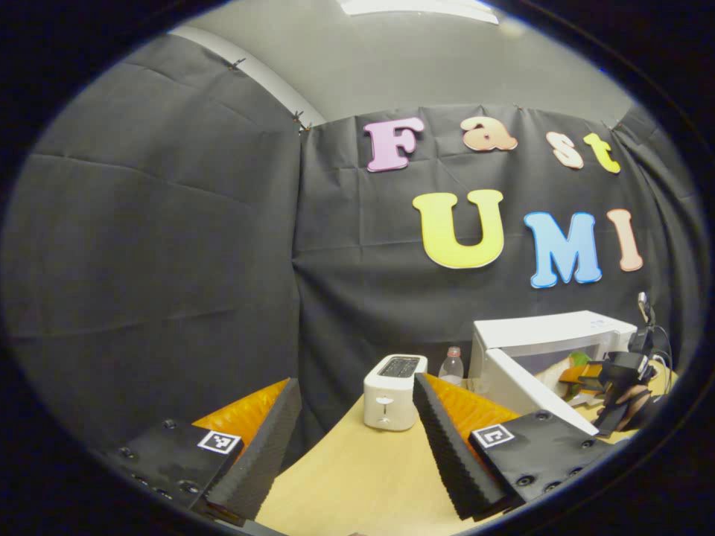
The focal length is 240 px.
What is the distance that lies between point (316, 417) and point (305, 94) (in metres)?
3.31

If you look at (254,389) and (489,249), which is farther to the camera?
(489,249)

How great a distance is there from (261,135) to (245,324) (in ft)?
3.00

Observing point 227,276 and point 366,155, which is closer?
point 227,276

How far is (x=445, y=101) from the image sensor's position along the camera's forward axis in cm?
185.0

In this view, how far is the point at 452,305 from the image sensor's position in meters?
0.80

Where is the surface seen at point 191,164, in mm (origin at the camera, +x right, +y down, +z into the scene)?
(-519, -375, 550)

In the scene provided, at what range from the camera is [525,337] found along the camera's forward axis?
435mm

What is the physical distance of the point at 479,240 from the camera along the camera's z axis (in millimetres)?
803

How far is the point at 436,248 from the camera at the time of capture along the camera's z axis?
841 millimetres

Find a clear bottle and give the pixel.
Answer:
(450,365)

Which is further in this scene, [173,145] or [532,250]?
[532,250]

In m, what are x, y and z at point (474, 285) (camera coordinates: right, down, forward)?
(0.423, 0.070, 0.788)

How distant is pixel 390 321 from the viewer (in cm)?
85.7

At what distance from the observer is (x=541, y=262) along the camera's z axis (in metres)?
0.71

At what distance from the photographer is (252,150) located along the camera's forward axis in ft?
2.64

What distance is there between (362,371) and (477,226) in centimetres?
79.2

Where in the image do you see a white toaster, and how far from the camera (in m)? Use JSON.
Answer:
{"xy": [393, 390], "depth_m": 0.462}

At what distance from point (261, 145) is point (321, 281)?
2.397 ft
